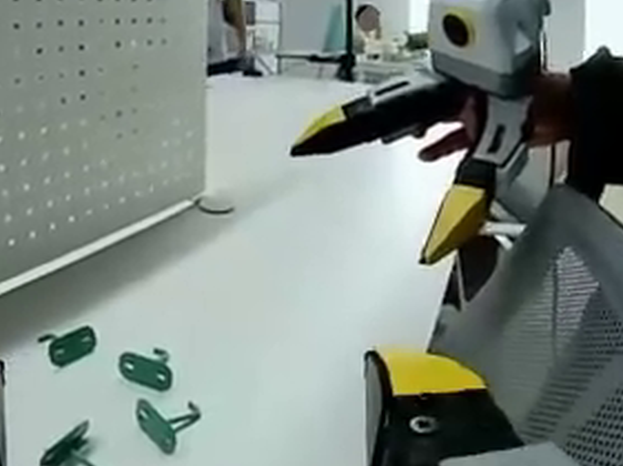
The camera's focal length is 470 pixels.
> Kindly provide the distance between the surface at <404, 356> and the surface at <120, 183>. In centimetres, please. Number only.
46.5
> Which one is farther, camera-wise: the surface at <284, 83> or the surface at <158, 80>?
surface at <284, 83>
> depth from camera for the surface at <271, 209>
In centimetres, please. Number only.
65.5
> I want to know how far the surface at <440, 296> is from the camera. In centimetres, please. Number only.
48.3
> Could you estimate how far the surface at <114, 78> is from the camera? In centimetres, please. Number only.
44.8
